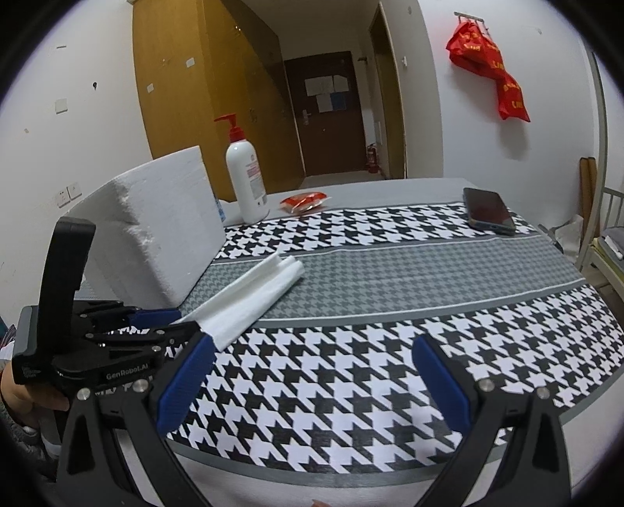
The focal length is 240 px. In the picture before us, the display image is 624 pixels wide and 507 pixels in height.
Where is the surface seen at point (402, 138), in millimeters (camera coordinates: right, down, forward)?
(1015, -1437, 2297)

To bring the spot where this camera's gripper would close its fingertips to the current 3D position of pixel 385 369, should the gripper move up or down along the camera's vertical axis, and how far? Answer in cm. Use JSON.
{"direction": "down", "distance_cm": 3.5}

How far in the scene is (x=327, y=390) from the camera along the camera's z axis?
0.471ft

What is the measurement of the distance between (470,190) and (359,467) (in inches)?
17.86

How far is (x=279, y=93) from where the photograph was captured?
254.9 cm

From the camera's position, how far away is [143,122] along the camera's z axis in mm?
1148

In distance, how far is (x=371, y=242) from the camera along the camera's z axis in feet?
0.952

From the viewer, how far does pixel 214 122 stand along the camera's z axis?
1.175 meters

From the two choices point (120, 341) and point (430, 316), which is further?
point (430, 316)

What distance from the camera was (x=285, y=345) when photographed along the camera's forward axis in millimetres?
183

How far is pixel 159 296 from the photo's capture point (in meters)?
0.229

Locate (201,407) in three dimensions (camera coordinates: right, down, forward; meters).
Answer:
(-0.082, 0.105, 0.140)

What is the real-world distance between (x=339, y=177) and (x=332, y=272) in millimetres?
3474

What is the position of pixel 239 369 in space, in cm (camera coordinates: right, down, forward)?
(-5.7, 8.1, 16.8)

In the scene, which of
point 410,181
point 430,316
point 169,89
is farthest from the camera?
point 169,89

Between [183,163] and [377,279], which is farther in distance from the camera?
[183,163]

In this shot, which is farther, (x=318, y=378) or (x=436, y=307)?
(x=436, y=307)

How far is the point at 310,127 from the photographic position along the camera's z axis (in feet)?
10.922

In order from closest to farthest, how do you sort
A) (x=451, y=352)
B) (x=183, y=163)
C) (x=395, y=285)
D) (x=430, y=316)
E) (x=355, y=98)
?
(x=451, y=352)
(x=430, y=316)
(x=395, y=285)
(x=183, y=163)
(x=355, y=98)

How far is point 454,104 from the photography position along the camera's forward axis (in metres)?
0.872

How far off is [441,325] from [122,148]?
5.761 feet

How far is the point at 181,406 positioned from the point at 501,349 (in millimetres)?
204

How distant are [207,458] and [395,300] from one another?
0.195m

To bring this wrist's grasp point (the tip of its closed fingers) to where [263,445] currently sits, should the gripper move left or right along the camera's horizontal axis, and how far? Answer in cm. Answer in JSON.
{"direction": "left", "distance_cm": 3.1}

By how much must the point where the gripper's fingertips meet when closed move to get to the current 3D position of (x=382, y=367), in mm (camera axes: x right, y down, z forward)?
(48, 34, 22)

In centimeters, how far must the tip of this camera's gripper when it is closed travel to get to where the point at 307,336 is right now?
6.2

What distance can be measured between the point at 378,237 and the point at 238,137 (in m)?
0.277
